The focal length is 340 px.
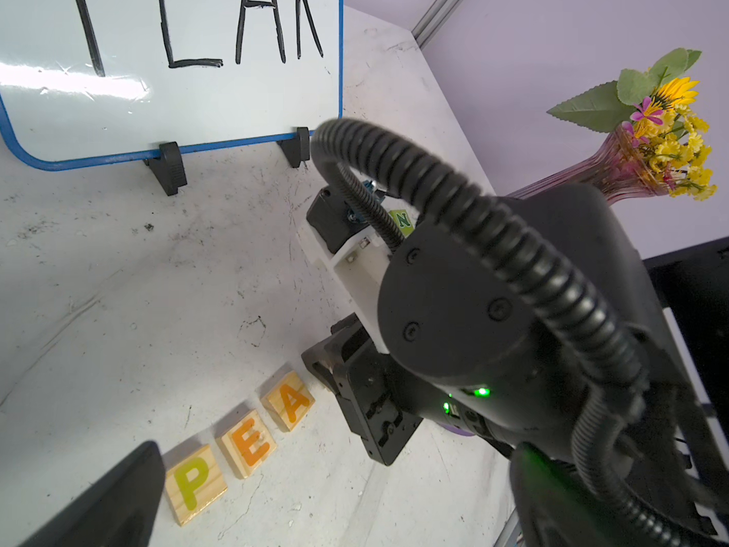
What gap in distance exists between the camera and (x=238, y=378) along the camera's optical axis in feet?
0.837

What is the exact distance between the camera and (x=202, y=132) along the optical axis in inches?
10.89

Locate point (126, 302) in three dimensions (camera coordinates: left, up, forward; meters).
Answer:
(0.164, -0.018, 0.226)

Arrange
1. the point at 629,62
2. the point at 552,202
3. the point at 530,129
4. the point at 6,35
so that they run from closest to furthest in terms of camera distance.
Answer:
the point at 552,202 → the point at 6,35 → the point at 629,62 → the point at 530,129

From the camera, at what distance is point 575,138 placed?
0.652 metres

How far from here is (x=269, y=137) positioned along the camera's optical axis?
33.0 cm

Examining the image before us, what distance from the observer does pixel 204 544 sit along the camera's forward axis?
0.207 m

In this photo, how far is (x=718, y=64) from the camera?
53.3 cm

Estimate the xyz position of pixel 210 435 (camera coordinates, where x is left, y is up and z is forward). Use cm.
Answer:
(10.5, -10.3, 23.0)

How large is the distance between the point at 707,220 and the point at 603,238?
69.3cm

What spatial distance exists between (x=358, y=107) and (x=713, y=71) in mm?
526

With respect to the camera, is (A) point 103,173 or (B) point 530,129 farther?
(B) point 530,129

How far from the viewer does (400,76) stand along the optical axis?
624 mm

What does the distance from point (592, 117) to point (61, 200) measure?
2.064 ft

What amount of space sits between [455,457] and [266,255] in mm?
268

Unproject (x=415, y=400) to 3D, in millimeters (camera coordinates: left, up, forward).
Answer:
(-28, -67, 197)

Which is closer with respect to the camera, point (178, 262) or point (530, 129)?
point (178, 262)

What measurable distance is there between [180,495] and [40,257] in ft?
0.538

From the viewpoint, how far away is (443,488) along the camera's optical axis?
1.108 ft

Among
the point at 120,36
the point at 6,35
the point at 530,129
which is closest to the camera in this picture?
the point at 6,35

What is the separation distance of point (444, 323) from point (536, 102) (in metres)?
0.716

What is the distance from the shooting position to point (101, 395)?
200 mm

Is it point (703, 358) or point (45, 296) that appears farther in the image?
point (45, 296)
